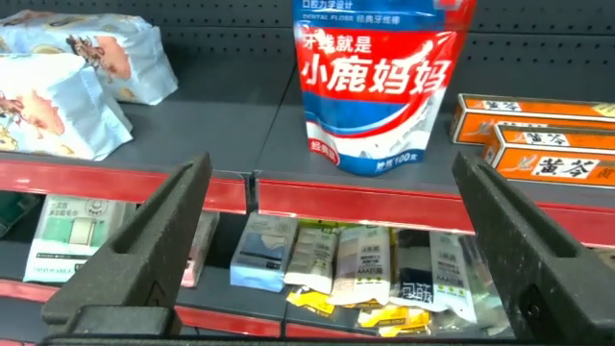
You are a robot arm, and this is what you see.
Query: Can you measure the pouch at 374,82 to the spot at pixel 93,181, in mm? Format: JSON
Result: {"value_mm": 337}
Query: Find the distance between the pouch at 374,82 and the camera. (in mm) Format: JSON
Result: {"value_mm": 291}
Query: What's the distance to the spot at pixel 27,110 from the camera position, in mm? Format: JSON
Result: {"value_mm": 327}
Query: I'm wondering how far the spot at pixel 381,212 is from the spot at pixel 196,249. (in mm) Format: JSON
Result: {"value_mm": 516}
